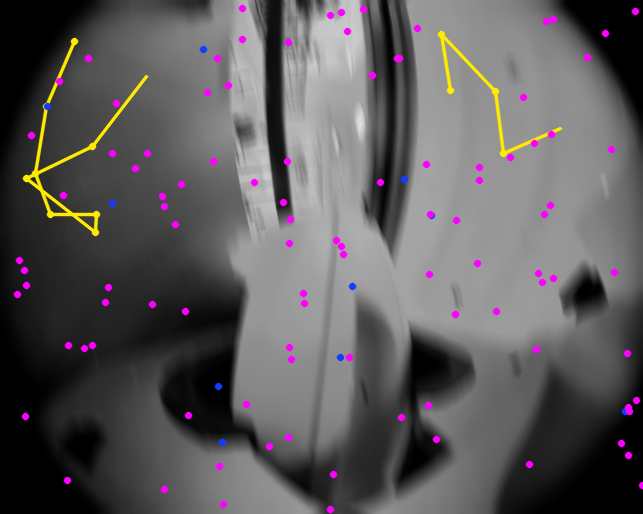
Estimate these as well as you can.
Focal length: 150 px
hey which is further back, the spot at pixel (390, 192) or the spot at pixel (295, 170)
the spot at pixel (295, 170)
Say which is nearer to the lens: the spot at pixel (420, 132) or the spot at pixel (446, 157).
The spot at pixel (446, 157), I think.
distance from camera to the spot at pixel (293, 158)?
The depth is 663 cm.
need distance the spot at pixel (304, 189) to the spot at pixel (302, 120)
Somewhere around 341 cm.
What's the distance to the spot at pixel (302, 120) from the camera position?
564 cm or so.
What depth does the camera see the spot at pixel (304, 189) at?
It's 748 cm away.
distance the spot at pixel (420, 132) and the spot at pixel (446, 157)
That's roughly 100 cm.
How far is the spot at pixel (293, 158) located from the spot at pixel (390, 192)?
approx 803 cm
